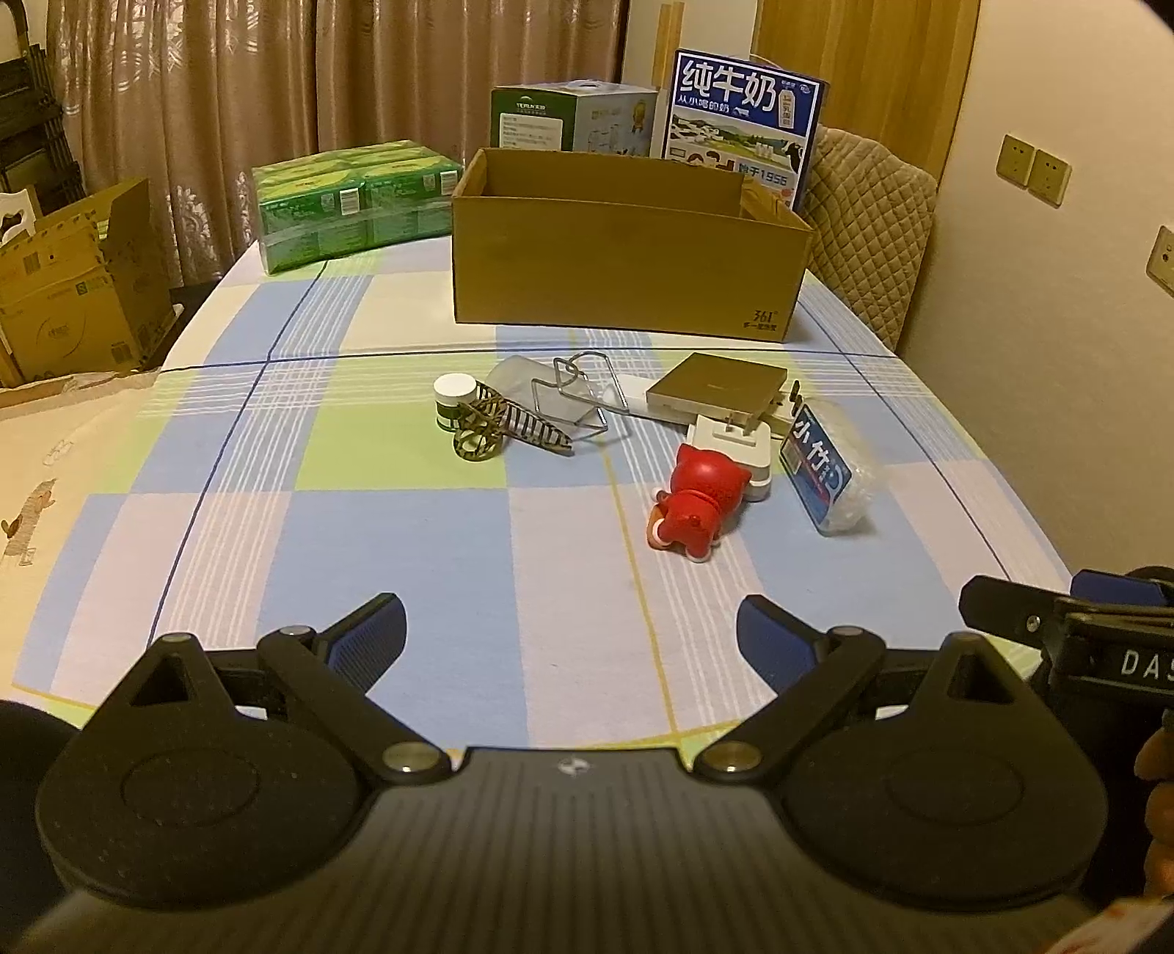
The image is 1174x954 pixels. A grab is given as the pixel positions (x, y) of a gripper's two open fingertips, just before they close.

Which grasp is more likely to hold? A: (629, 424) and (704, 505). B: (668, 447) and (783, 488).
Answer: B

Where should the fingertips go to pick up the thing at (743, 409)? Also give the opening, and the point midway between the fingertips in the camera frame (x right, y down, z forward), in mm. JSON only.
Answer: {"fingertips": [[666, 451], [777, 470]], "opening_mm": 80, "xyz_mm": [103, -4, 367]}

